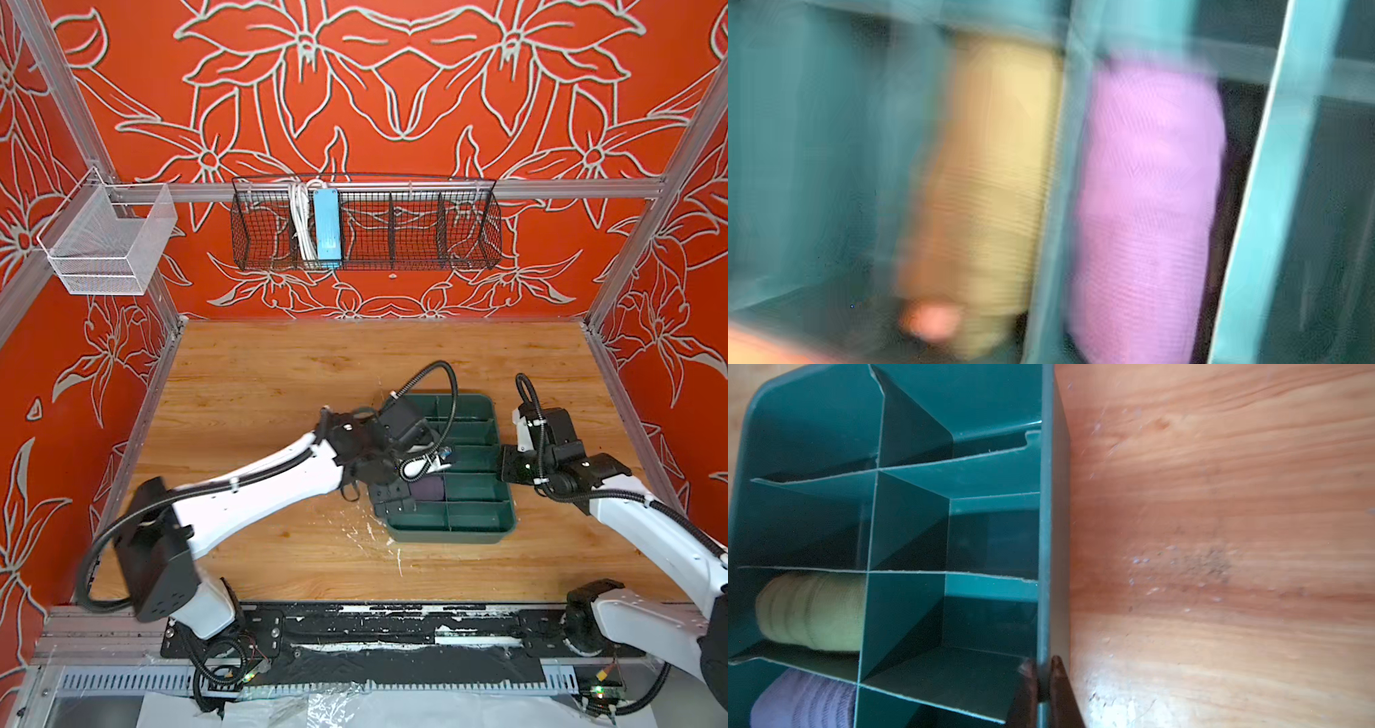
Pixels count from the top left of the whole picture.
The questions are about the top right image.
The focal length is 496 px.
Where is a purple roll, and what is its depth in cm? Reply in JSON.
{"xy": [1143, 227], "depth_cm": 16.0}
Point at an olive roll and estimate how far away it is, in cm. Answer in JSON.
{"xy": [985, 197], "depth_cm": 17.1}
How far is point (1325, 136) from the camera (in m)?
0.20
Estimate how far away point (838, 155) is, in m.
0.23
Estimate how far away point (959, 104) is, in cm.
17.3
